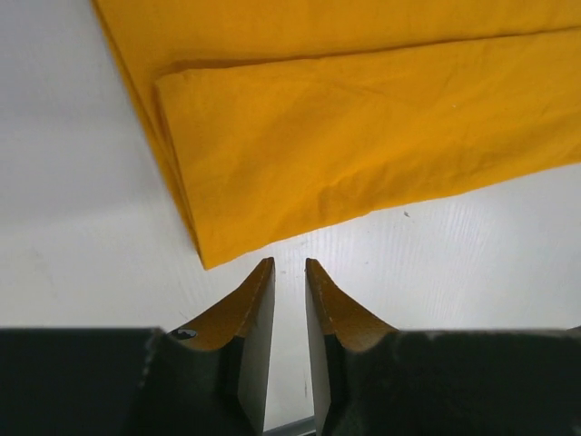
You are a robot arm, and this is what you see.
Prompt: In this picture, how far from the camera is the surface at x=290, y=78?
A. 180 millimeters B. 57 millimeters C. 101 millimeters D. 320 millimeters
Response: A

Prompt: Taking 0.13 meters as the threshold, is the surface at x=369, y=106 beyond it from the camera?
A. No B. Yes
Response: B

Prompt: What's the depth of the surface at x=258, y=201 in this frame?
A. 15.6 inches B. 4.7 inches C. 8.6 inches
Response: C

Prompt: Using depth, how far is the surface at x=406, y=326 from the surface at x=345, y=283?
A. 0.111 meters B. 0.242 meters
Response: A

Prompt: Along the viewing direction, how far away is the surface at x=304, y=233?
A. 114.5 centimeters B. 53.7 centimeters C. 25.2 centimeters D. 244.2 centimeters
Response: C

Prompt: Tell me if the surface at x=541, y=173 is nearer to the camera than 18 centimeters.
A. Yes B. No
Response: B

